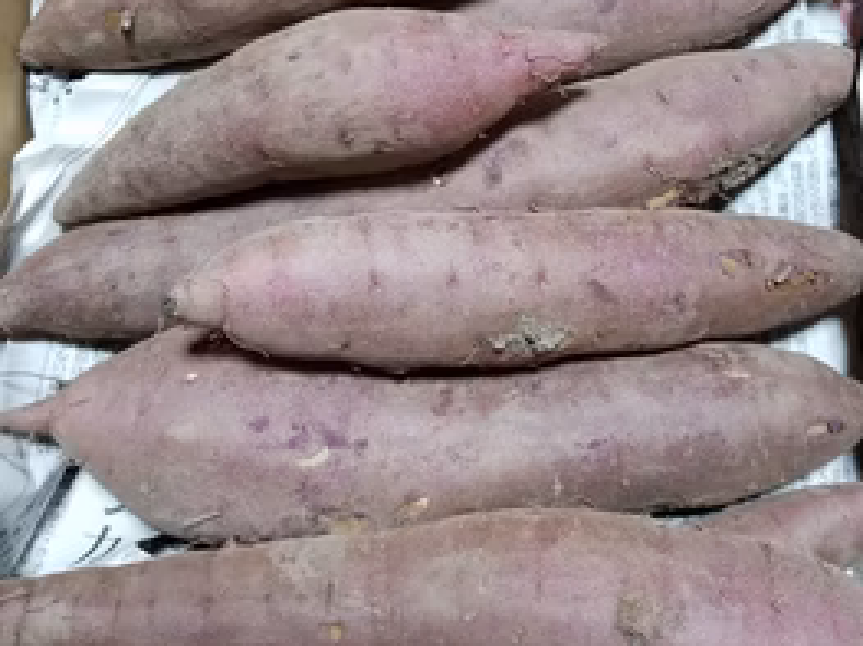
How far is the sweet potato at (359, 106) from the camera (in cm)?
28.2
